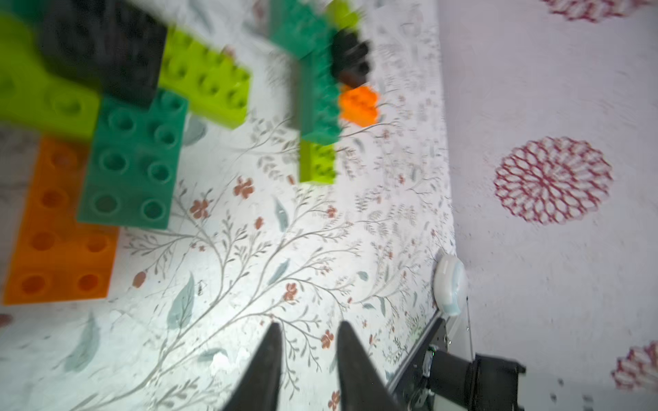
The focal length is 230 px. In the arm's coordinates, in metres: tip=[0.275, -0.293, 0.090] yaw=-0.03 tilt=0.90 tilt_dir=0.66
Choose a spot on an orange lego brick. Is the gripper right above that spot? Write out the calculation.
Orange lego brick: pixel (62, 260)
Where the gripper would land: (221, 285)
Gap right in the picture ≈ -0.076 m
Gap up in the picture ≈ 0.029 m
Picture right, in the arm's axes = (cos(yaw), sin(yaw)) = (cos(-0.03), sin(-0.03)) = (1.000, -0.030)
Picture up, in the arm's axes = (-sin(yaw), cos(yaw)) = (0.030, 1.000)
Move = gap right × picture right + gap up × picture up = -0.076 × (1.000, -0.030) + 0.029 × (0.030, 1.000) = (-0.075, 0.031) m
New position = tip + move = (0.275, -0.293) + (-0.075, 0.031) = (0.200, -0.262) m
Distance to move = √((-0.075)² + 0.031²) = 0.081 m
Lined up (within 0.02 m)? 0.081 ≥ 0.02, so no
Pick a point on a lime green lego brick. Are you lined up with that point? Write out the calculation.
Lime green lego brick: pixel (316, 156)
Where the gripper would land: (221, 285)
Gap right in the picture ≈ 0.078 m
Gap up in the picture ≈ 0.095 m
Picture right, in the arm's axes = (cos(yaw), sin(yaw)) = (cos(-0.03), sin(-0.03)) = (1.000, -0.030)
Picture up, in the arm's axes = (-sin(yaw), cos(yaw)) = (0.030, 1.000)
Move = gap right × picture right + gap up × picture up = 0.078 × (1.000, -0.030) + 0.095 × (0.030, 1.000) = (0.081, 0.093) m
New position = tip + move = (0.275, -0.293) + (0.081, 0.093) = (0.356, -0.200) m
Distance to move = √(0.081² + 0.093²) = 0.123 m
Lined up (within 0.02 m)? 0.123 ≥ 0.02, so no
